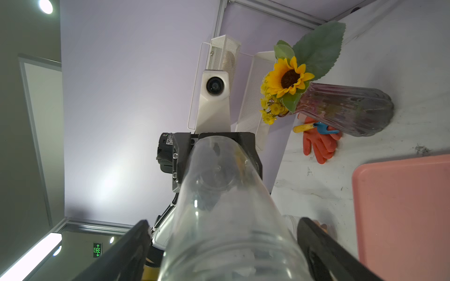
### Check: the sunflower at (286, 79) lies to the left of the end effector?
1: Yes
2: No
2

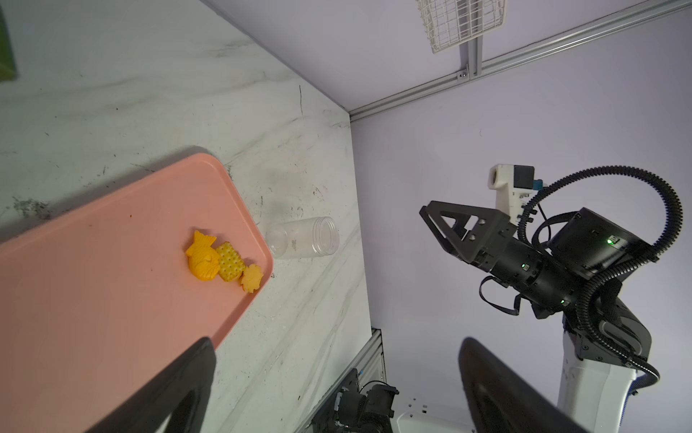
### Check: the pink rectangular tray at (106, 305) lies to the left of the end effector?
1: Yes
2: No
1

